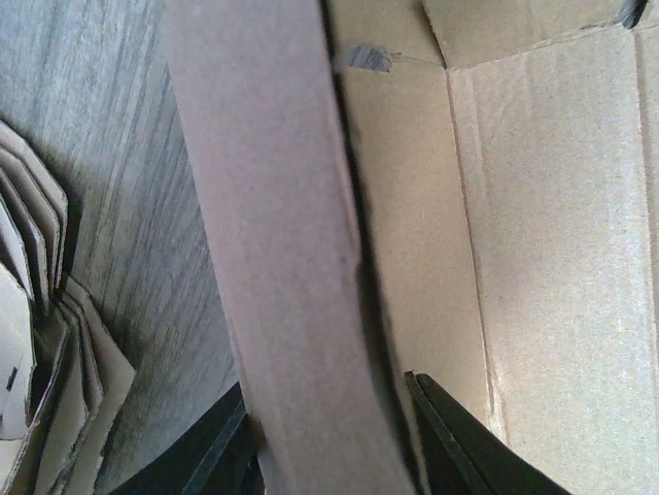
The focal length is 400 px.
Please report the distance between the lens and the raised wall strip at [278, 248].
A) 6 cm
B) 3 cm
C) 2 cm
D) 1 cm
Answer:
A) 6 cm
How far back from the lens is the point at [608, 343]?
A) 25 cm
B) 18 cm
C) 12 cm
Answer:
C) 12 cm
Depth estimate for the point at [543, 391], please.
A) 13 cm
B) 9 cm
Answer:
A) 13 cm
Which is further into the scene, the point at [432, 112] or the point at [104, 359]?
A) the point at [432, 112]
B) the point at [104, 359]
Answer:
B) the point at [104, 359]
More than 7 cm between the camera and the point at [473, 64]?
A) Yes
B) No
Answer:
A) Yes
